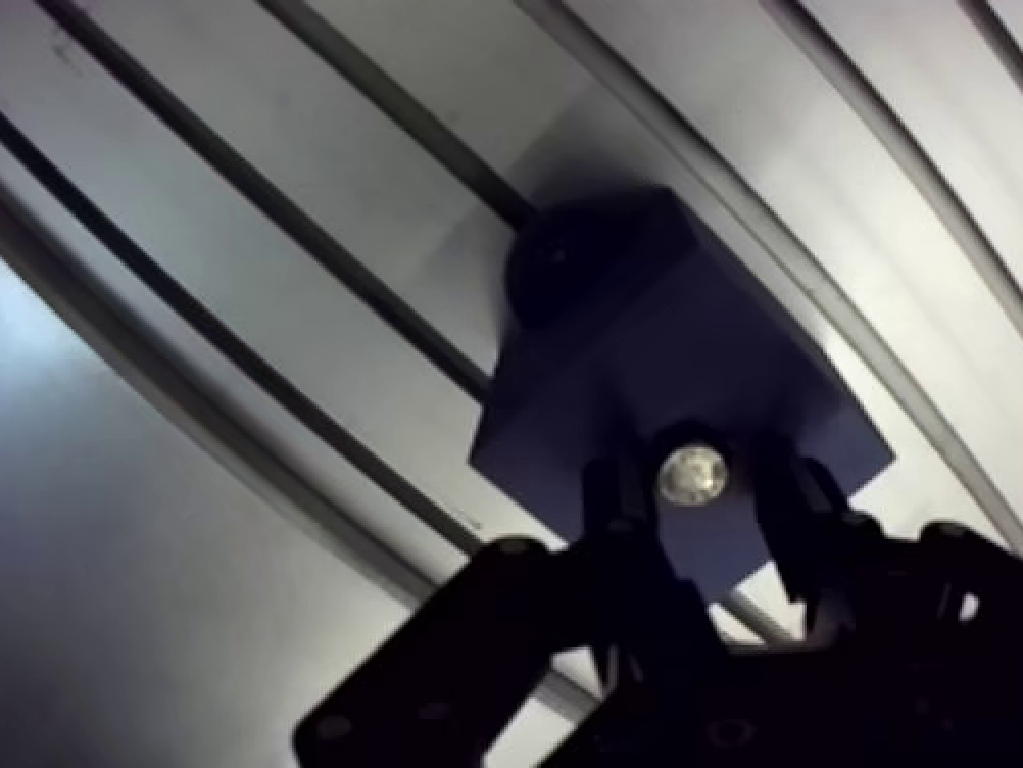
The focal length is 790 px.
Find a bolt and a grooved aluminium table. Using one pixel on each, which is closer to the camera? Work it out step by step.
Bolt: at (691, 470), depth ≈ 18.3 cm
Grooved aluminium table: at (968, 266), depth ≈ 22.9 cm
Comparison: 18.3 < 22.9
Closer to the camera: bolt
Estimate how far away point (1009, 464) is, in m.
0.258
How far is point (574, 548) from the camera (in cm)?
13.9
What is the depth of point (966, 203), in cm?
22.1
